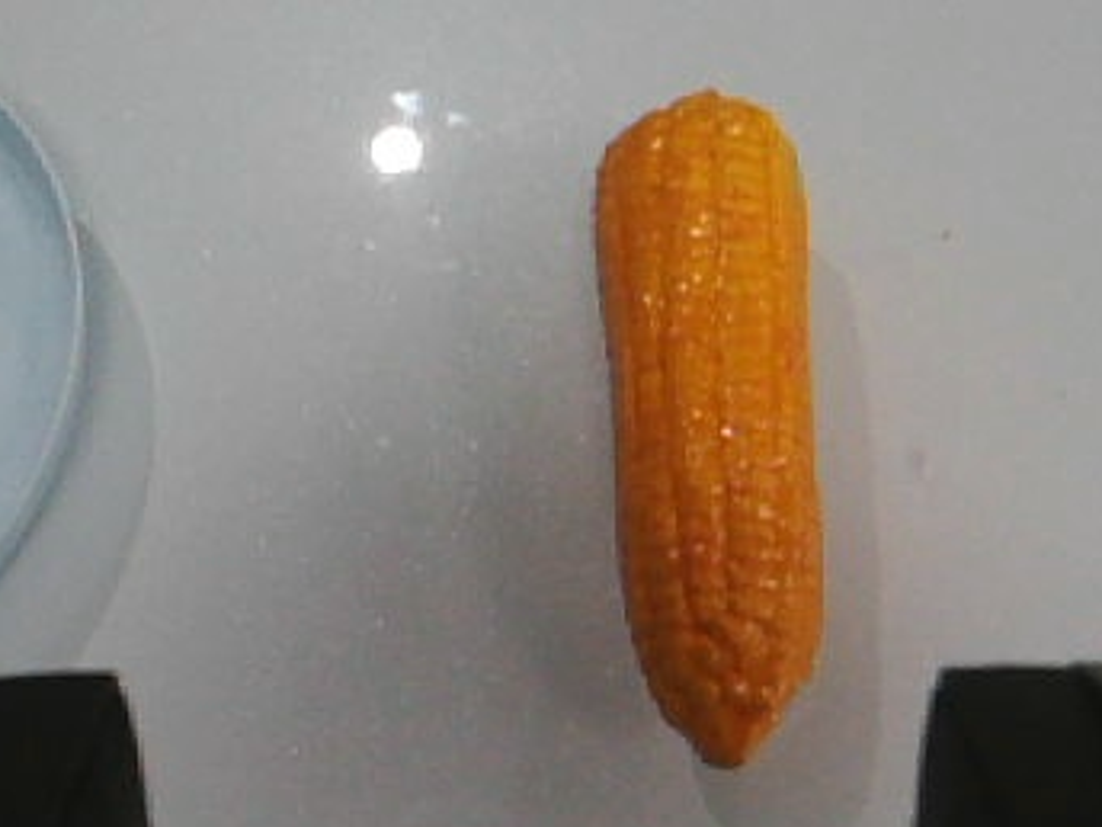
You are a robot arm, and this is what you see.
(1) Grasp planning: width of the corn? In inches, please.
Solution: Just about 1.5 inches.
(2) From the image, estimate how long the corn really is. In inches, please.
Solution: Maybe 5.2 inches.
